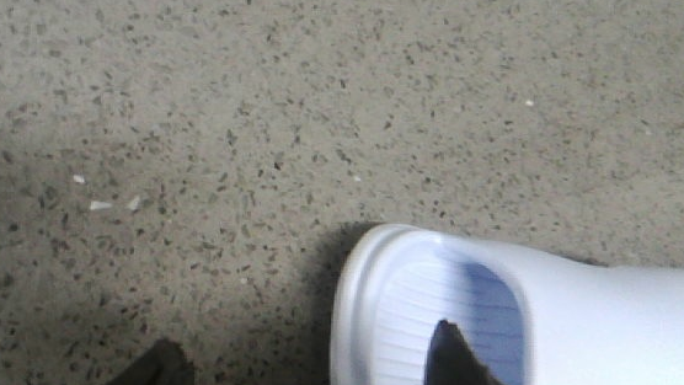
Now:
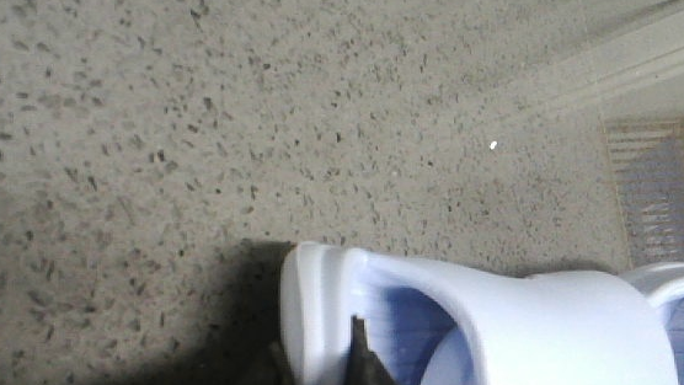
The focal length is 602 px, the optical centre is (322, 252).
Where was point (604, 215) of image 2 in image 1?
out of view
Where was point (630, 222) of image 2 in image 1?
out of view
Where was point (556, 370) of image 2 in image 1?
out of view
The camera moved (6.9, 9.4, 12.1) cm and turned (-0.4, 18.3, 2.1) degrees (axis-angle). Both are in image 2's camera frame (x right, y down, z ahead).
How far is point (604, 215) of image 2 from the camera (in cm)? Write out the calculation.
Same point in image 1: out of view, so can't triangulate
Depth: about 33.9 cm
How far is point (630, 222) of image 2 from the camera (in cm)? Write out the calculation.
Same point in image 1: out of view, so can't triangulate
Depth: about 37.4 cm
